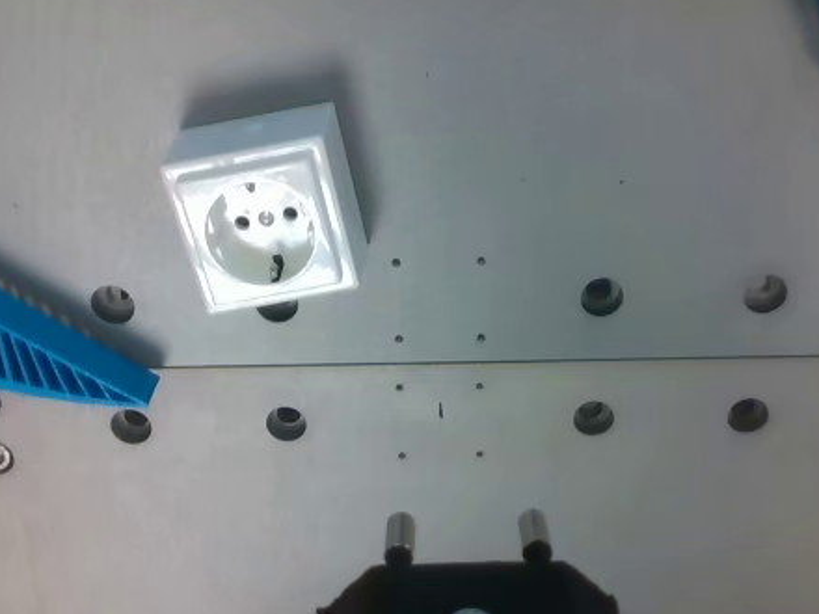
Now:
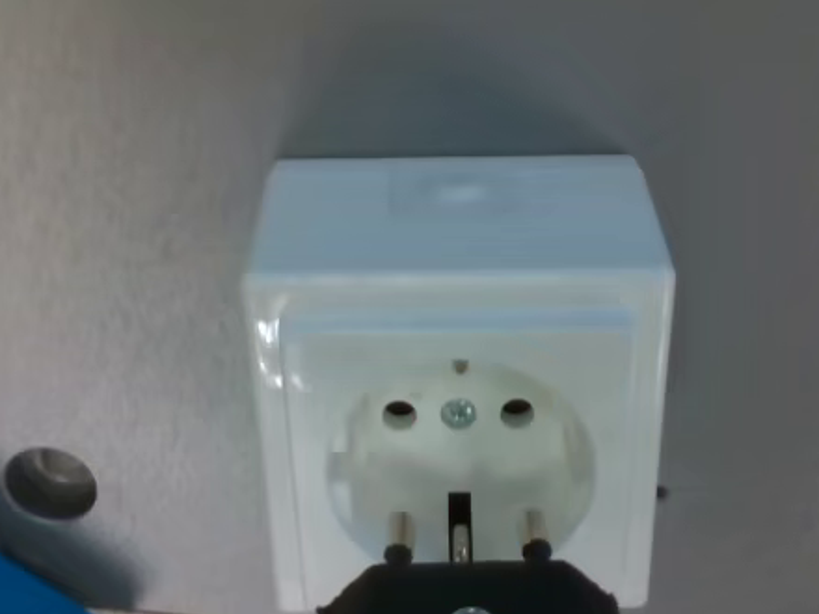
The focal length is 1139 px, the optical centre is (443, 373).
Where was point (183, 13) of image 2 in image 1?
[129, 75]
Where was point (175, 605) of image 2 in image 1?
[182, 361]
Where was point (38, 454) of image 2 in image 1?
[105, 290]
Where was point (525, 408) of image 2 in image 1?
[293, 211]
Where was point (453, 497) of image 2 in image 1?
[274, 257]
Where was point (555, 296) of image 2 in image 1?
[278, 155]
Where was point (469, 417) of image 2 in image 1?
[271, 219]
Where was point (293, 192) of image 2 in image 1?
[184, 139]
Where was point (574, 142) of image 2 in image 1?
[304, 100]
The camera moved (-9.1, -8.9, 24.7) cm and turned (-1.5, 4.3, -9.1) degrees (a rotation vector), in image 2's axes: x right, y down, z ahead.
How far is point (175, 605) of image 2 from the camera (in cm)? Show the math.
In image 1: (182, 361)
Lens distortion: small
Corrected for the turn = (182, 361) rotated by (1.5, -4.3, 9.1) degrees = (98, 282)
Parallax in y = 282 − 605 = -323 px
Pixels from centre = 282 − 373 = -91 px
Depth = (focal length × move down − pixels from centre × move ahead) / parallax = (1139 × (-8.9) − (-91) × 24.7) / (-323) = (-10137.1 − (-2247.7)) / (-323) = -7889.4 / (-323) = 24.4 cm
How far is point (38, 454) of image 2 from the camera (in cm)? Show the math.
In image 1: (105, 290)
Lens distortion: small
Corrected for the turn = (105, 290) rotated by (1.5, -4.3, 9.1) degrees = (29, 197)
Parallax in y = 197 − 454 = -257 px
Pixels from centre = 197 − 373 = -176 px
Depth = (focal length × move down − pixels from centre × move ahead) / parallax = (1139 × (-8.9) − (-176) × 24.7) / (-257) = (-10137.1 − (-4347.2)) / (-257) = -5789.9 / (-257) = 22.5 cm
